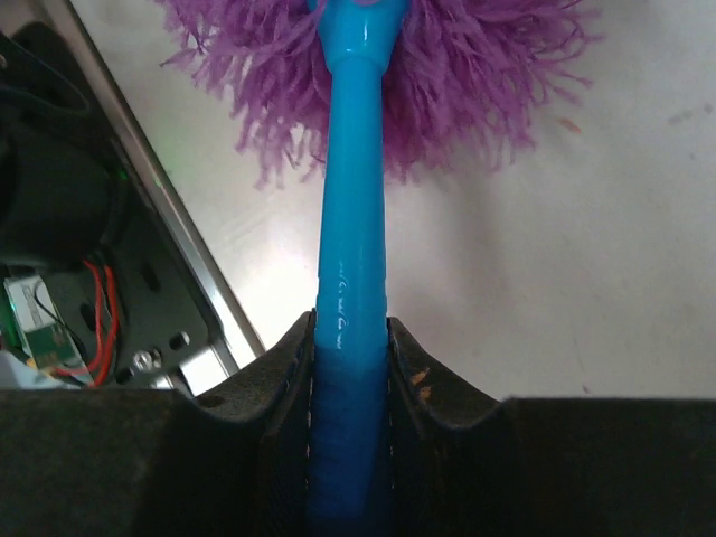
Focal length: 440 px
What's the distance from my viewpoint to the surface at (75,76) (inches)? Approx. 9.2 inches
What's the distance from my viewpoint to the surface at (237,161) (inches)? Approx. 8.8 inches
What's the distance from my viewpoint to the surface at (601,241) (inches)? Approx. 7.6 inches
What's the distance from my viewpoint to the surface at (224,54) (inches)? Approx. 5.6 inches
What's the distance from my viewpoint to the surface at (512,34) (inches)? Approx. 6.2 inches
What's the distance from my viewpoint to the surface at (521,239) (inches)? Approx. 7.8 inches
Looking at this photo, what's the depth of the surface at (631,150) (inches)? Approx. 7.5 inches
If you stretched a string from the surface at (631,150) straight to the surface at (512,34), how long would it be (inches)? Approx. 3.1 inches
